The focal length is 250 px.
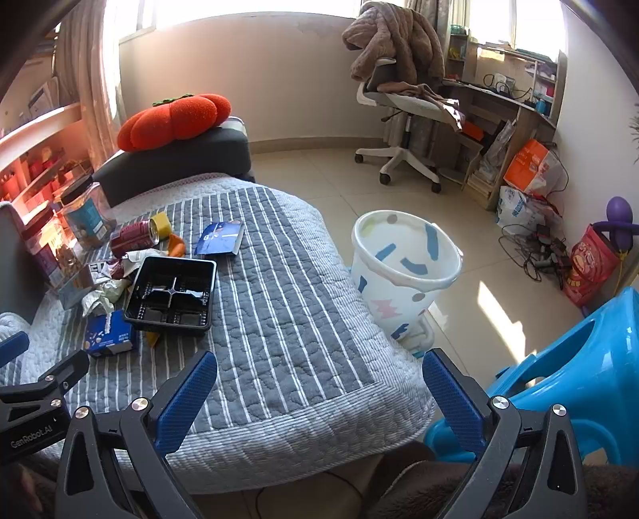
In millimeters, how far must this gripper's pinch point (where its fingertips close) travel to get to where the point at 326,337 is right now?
159

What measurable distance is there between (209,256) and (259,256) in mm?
86

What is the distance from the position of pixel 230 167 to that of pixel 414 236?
52.2 centimetres

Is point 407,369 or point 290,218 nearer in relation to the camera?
point 407,369

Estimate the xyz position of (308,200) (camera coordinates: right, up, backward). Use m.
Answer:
(-0.058, 0.347, -1.042)

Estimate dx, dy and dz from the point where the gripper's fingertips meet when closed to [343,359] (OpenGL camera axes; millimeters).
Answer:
(24, -54, -137)

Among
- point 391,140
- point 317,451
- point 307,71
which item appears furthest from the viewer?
point 391,140

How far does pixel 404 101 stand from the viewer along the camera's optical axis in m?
0.901

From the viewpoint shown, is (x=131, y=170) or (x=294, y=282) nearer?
(x=294, y=282)

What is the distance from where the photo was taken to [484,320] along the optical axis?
638mm

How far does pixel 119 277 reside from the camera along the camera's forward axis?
0.951 ft

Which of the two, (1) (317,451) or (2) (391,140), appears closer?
(1) (317,451)

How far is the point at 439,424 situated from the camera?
41.2cm

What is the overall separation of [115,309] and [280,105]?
157.2 cm

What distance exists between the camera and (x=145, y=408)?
0.190ft

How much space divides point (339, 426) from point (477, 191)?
1519mm

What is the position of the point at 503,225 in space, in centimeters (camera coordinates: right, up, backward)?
(99.1, 29.5, -104.4)

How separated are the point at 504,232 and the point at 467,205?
0.882ft

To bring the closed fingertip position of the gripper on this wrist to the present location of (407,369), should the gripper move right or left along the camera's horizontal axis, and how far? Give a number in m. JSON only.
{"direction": "right", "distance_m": 0.105}

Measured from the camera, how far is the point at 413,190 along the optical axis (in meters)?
1.212

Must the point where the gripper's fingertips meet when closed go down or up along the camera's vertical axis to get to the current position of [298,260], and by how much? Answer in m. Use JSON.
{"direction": "up", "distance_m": 0.065}

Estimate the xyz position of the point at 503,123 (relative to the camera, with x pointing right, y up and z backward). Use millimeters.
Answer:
(994, 851, -852)

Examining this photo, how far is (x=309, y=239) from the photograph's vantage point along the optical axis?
408mm

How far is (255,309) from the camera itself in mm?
310

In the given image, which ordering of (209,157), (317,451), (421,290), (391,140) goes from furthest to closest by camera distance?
(391,140) → (209,157) → (421,290) → (317,451)

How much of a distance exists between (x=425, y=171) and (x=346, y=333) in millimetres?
1307

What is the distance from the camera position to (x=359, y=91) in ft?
3.617
